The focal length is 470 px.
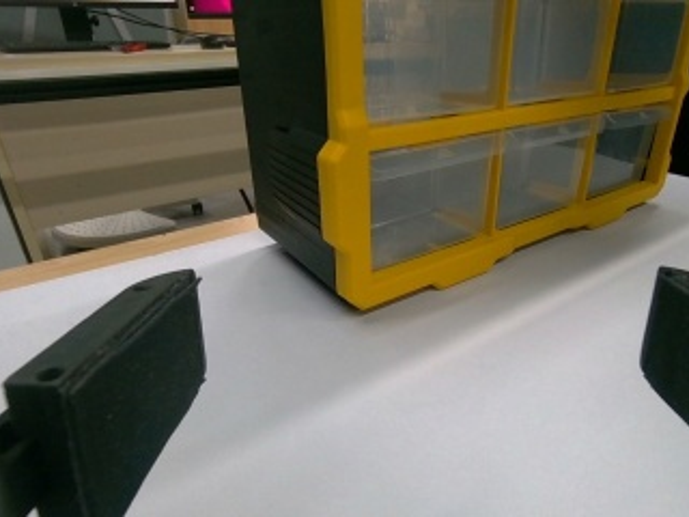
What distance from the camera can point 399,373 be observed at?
25.7cm

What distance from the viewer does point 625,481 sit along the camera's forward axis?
0.190 meters

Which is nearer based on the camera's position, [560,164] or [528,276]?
[528,276]

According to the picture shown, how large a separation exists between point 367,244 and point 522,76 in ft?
0.562

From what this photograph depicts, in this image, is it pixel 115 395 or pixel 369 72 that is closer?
pixel 115 395

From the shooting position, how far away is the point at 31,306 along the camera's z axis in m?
0.339

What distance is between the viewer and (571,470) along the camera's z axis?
196mm

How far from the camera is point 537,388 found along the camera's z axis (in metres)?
0.242

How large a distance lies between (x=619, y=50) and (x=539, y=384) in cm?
30.2

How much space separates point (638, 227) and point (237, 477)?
0.413 metres

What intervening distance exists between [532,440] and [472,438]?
0.028 m

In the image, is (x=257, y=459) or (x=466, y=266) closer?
(x=257, y=459)

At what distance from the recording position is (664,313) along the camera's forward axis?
8.4 centimetres

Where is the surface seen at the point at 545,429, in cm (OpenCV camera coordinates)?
(9.6, 8.2, 21.7)

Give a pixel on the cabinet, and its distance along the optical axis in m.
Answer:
[345, 162], 0.254 m

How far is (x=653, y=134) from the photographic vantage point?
453 millimetres

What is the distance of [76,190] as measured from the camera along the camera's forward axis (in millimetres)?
1360

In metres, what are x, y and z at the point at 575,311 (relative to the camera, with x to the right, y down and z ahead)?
(0.155, 0.035, 0.304)
